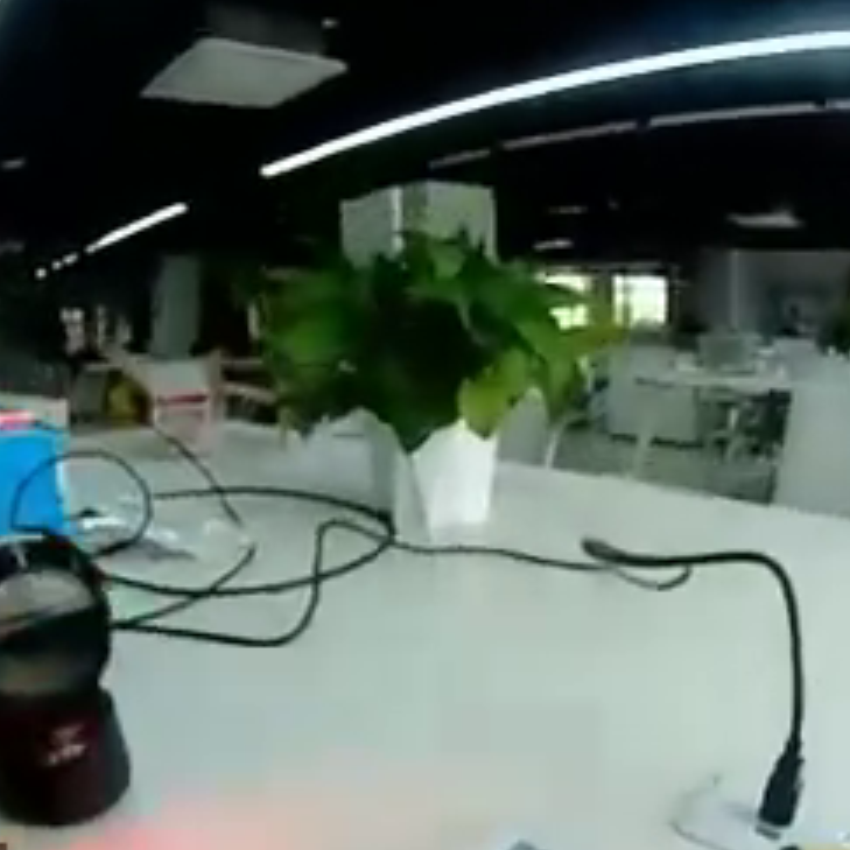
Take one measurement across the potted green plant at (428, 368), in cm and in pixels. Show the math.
Physical size ≈ 24.7 cm
Endpoints: (298, 274), (499, 420)
Size in the image = sqrt((499 - 298)^2 + (420 - 274)^2) = 248 px
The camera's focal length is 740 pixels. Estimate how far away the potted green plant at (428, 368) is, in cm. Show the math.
Depth = focal length * physical size / size in the image = 740 * 24.7 / 248 = 73.7 cm
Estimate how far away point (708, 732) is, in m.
0.38
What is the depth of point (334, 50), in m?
3.63
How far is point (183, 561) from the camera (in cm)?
69.4
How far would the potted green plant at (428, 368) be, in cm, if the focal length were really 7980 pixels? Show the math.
Depth = focal length * physical size / size in the image = 7980 * 24.7 / 248 = 794.8 cm
